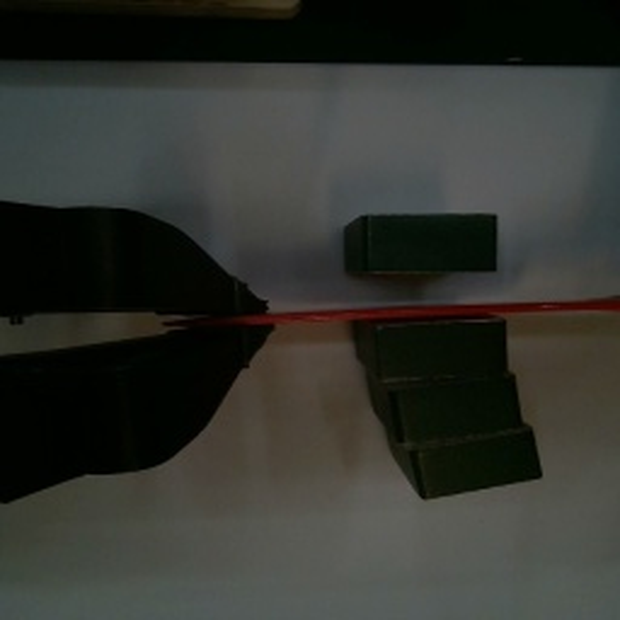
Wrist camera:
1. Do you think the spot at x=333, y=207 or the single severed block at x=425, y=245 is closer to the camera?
The single severed block at x=425, y=245
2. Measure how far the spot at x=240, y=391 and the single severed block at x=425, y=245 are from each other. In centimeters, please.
8.2 cm
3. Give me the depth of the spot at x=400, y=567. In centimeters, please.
16.6 cm
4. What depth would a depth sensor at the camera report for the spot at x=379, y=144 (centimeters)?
15.1 cm
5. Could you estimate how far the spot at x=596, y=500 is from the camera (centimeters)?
16.6 cm
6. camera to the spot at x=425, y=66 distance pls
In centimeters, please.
14.9 cm
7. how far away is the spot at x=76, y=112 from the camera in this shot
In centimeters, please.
14.6 cm
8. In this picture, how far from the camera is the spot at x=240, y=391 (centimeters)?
15.7 cm
